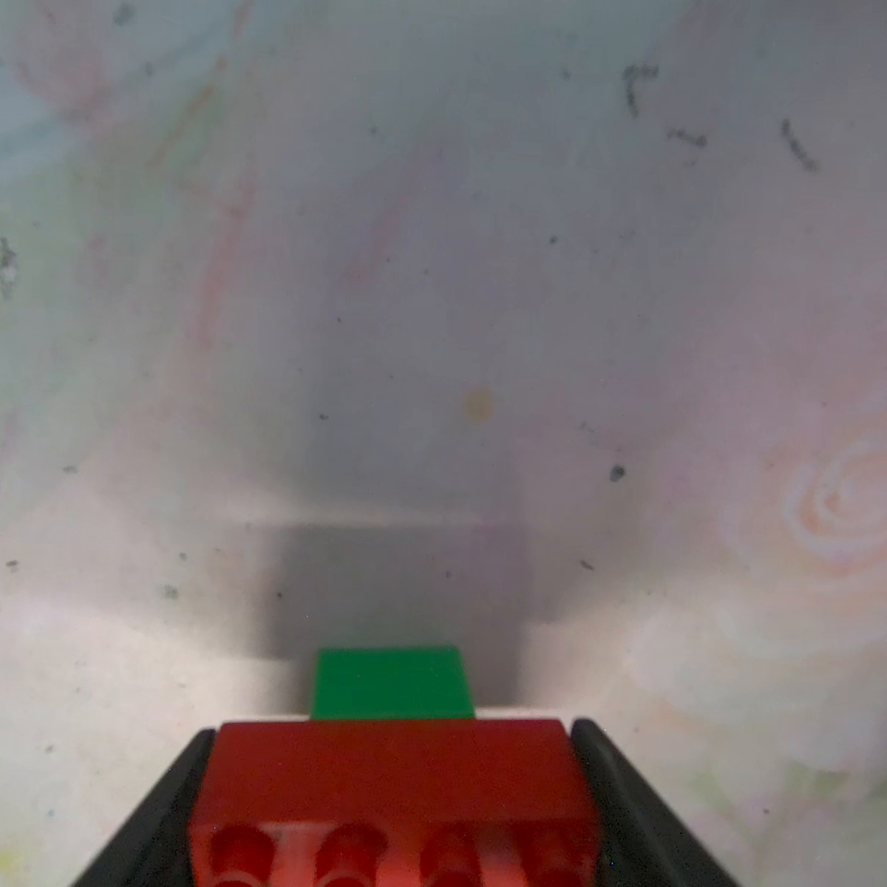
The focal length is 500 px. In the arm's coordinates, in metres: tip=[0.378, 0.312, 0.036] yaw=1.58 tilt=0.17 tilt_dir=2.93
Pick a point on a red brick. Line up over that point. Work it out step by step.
Red brick: at (386, 760)
Going straight down, the gripper lands at: (385, 744)
Error right in the image ~ 0.000 m
Error up in the image ~ 0.009 m (measured in the arm's xy plane; from this camera angle, the point appears below the landing spot)
Image right, in the arm's axes = (cos(yaw), sin(yaw)) = (cos(1.58), sin(1.58)) = (-0.009, 1.000)
Image up, in the arm's axes = (-sin(yaw), cos(yaw)) = (-1.000, -0.009)
Move = error right * image right + error up * image up = 0.000 * (-0.009, 1.000) + 0.009 * (-1.000, -0.009) = (-0.009, 0.000) m
Goal = tip + move = (0.378, 0.312) + (-0.009, 0.000) = (0.369, 0.312) m
Distance to move = sqrt((-0.009)**2 + 0.000**2) = 0.009 m
Lined up before moving (within 0.02 m)? 0.009 < 0.02, so yes
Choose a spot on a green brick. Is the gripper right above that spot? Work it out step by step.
Green brick: at (392, 684)
Going straight down, the gripper lands at: (385, 744)
Error right in the image ~ 0.002 m
Error up in the image ~ 0.004 m
Image right, in the arm's axes = (cos(yaw), sin(yaw)) = (cos(1.58), sin(1.58)) = (-0.009, 1.000)
Image up, in the arm's axes = (-sin(yaw), cos(yaw)) = (-1.000, -0.009)
Move = error right * image right + error up * image up = 0.002 * (-0.009, 1.000) + 0.004 * (-1.000, -0.009) = (-0.004, 0.002) m
Goal = tip + move = (0.378, 0.312) + (-0.004, 0.002) = (0.374, 0.314) m
Distance to move = sqrt((-0.004)**2 + 0.002**2) = 0.004 m
Lined up (within 0.02 m)? 0.004 < 0.02, so yes
